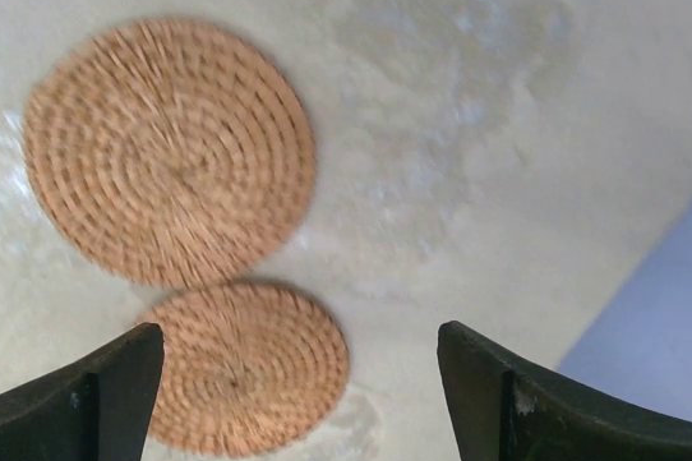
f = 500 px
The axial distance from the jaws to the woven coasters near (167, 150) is 0.06 m.
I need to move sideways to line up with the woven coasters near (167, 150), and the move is 0.05 m left.
